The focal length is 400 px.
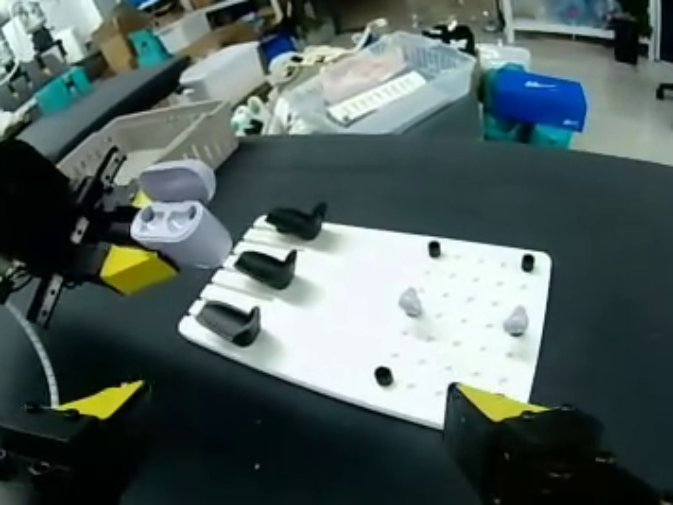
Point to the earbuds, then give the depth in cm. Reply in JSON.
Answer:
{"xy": [409, 301], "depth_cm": 26.9}

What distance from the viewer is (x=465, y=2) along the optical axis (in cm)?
346.6

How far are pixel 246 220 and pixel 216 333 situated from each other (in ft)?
0.591

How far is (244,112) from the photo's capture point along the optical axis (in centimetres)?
104.4

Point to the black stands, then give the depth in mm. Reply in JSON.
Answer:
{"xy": [265, 269], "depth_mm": 335}

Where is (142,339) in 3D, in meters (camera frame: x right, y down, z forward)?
(-0.193, 0.089, 0.360)

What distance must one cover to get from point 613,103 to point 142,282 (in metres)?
2.424

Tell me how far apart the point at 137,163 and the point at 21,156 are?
53.8 cm

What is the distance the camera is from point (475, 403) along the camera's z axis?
89mm

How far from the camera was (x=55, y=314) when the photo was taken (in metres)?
0.428

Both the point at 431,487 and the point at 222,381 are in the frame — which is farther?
the point at 222,381

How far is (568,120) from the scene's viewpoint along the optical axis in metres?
1.107

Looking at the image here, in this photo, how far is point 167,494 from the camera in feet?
0.792

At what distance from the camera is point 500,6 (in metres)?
2.657

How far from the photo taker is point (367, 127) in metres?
0.691

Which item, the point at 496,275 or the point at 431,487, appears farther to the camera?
the point at 496,275

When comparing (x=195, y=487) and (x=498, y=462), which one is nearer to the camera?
(x=498, y=462)

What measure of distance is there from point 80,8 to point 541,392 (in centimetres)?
547.5

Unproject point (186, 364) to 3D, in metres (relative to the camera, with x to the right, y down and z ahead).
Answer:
(-0.132, 0.100, 0.326)
